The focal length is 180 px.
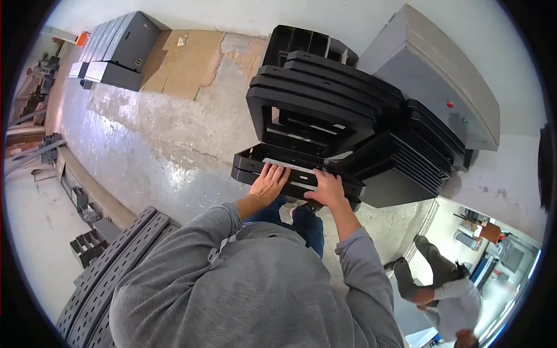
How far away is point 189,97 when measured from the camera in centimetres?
122.7

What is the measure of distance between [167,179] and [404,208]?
210.6cm

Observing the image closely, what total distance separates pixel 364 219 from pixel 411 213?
533mm

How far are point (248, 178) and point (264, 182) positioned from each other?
0.268 feet

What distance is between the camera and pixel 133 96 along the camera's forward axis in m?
1.231

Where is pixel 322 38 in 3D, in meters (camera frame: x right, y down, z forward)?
(0.252, -0.767, 0.825)

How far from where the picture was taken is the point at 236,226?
1.370 ft

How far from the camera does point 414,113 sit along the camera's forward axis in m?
0.567

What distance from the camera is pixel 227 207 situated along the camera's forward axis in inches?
16.75

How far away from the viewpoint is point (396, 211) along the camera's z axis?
1.327 m

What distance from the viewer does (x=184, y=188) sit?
1.312 metres

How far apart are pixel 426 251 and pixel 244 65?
7.886 feet

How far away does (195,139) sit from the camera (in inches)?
49.45

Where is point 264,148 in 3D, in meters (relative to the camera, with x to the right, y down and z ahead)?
(-0.104, -0.142, 1.248)

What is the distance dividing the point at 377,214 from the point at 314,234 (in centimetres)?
91.9

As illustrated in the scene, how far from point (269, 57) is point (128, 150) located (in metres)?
1.539

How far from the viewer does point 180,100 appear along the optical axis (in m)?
1.234

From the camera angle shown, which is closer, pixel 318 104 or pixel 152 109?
pixel 318 104

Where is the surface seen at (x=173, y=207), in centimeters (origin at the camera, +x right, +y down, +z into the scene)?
(-89.7, 32.9, 130.9)
